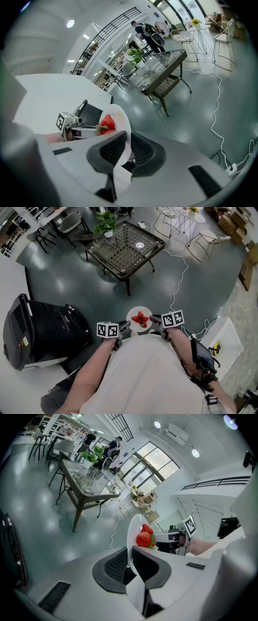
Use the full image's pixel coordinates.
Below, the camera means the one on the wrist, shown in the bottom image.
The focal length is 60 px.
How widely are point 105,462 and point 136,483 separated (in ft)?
11.482

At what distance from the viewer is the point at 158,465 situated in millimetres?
3603

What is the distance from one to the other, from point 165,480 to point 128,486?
3.691m

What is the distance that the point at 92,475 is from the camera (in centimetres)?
56.9

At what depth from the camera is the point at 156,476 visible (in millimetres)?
3972

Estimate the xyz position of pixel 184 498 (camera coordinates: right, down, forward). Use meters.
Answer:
(2.931, -1.015, 2.537)

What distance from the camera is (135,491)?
6.010ft

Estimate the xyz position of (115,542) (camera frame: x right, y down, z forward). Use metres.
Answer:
(-0.257, 0.468, 1.073)

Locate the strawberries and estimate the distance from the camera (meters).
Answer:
(144,539), 0.126 meters

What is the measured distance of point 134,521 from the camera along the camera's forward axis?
0.133 meters

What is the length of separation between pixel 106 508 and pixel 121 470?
15.560 feet

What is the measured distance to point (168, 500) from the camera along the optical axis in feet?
12.905

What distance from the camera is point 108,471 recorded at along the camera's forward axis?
3662 mm

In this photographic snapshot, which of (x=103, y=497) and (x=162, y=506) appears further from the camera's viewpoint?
(x=162, y=506)

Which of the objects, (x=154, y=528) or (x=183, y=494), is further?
(x=154, y=528)

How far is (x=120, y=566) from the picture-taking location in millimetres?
80

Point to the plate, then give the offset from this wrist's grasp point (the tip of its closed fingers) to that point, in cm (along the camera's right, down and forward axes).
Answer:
[134,532], offset (0.1, -2.3, 1.4)

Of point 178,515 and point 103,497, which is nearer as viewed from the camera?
point 103,497

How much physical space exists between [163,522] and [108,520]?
14.895ft
